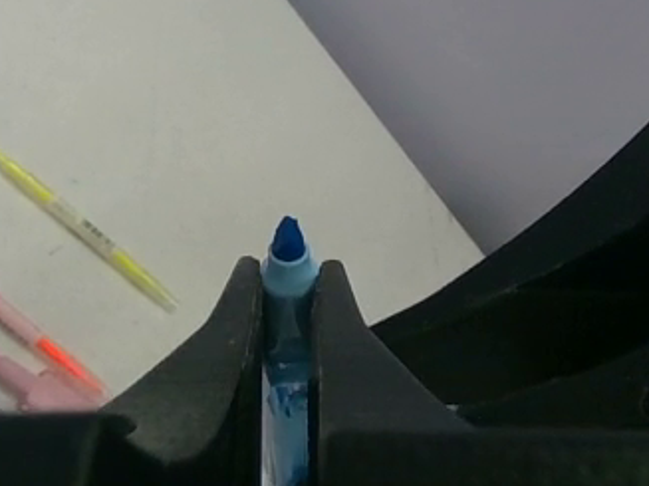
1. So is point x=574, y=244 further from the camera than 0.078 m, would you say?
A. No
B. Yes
B
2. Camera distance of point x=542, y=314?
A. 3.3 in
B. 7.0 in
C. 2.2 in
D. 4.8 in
B
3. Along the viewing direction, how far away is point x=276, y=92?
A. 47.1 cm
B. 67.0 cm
B
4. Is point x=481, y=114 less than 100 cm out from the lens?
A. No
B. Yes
B
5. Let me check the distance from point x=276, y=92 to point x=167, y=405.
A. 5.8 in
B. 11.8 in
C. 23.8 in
C
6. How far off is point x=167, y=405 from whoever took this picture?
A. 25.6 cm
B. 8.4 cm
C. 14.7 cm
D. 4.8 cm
B
